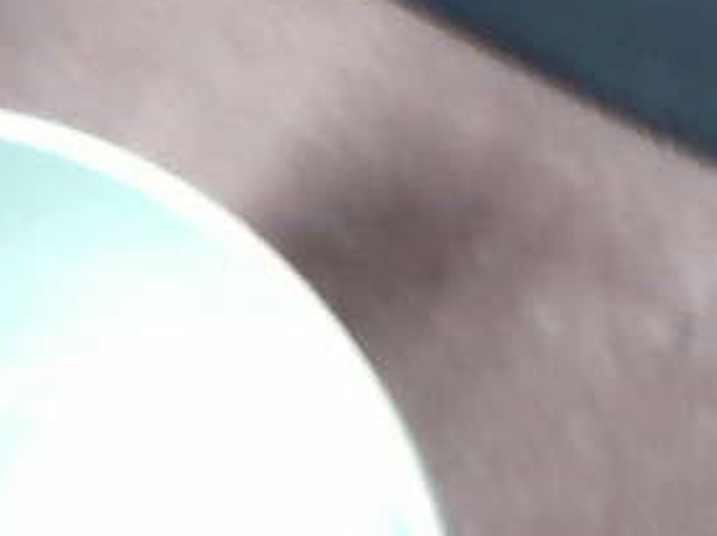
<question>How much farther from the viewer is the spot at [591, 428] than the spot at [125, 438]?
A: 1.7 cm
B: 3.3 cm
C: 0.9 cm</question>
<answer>B</answer>
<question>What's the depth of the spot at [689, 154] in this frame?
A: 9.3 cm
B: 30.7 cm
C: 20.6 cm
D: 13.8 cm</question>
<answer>C</answer>
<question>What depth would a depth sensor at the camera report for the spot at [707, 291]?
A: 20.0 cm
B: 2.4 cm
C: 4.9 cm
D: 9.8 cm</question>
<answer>A</answer>
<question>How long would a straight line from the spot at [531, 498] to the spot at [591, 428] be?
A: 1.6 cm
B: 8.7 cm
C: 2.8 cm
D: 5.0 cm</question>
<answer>A</answer>
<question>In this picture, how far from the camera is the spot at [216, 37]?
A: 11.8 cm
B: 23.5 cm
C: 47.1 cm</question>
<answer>B</answer>
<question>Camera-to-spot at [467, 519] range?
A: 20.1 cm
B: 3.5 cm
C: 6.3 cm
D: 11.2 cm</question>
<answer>A</answer>
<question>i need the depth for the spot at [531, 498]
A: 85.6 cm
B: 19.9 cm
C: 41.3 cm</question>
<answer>B</answer>
